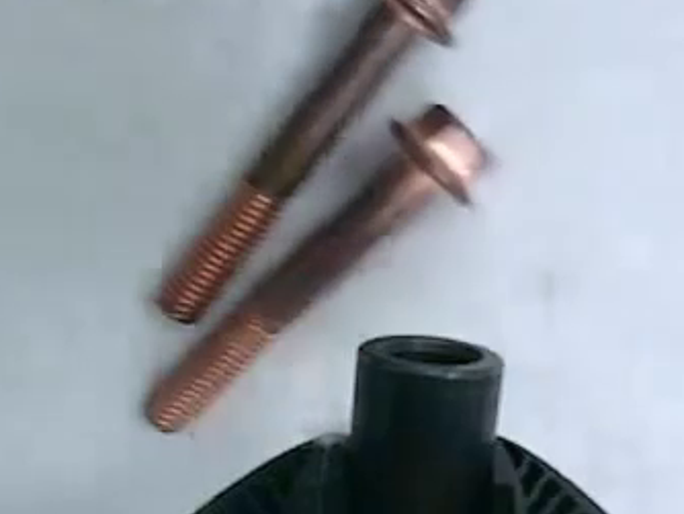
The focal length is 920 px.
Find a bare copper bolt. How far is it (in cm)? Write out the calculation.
Location: (439, 158)
Endpoints: (181, 360), (470, 131)
Span in pixels = sqrt((470 - 181)**2 + (360 - 131)**2) = 369 px
True span ~ 6.4 cm
Distance = focal length * true span / span in pixels = 920 * 6.4 / 369 = 16.0 cm
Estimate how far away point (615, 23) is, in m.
0.162
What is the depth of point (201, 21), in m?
0.162
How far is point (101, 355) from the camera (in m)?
0.168
